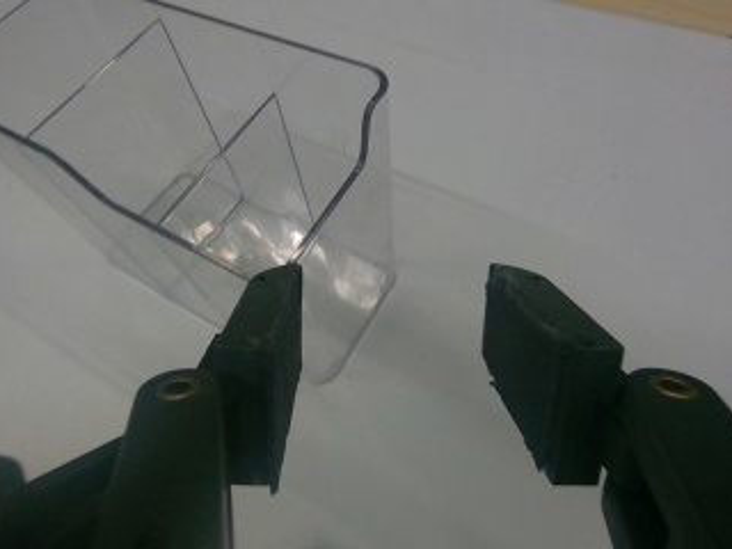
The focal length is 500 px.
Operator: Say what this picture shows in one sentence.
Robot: A dark two-fingered gripper is open in front of a clear plastic container with dividers on a pale surface.
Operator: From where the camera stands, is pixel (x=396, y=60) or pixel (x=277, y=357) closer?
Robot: pixel (x=277, y=357)
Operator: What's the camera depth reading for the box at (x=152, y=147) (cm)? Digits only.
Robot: 23.2
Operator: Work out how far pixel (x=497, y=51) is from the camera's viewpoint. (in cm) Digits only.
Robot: 27.7
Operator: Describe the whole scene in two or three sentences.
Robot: A clear plastic bin with thin inner dividers sits on a plain whitish surface at the upper left, partly cut off by the edge of the picture. Two dark gripper fingers reach in from the bottom with an open gap between them, the left one overlapping the bin. A strip of light tan shows in the top right corner.
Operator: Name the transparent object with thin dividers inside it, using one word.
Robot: Container
